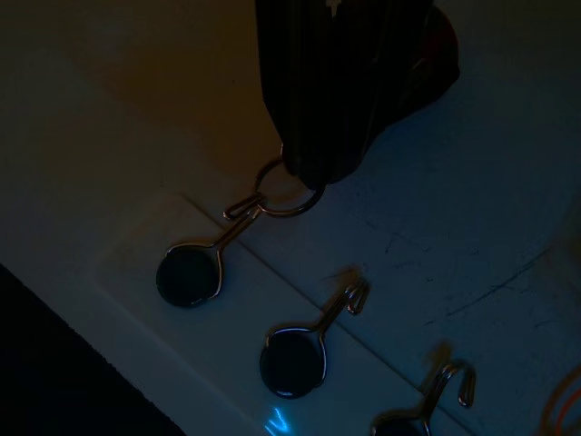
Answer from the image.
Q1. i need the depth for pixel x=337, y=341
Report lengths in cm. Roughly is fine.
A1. 13 centimeters

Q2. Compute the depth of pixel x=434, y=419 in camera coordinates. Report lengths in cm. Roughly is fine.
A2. 13 centimeters

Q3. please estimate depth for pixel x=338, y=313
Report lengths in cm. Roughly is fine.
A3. 14 centimeters

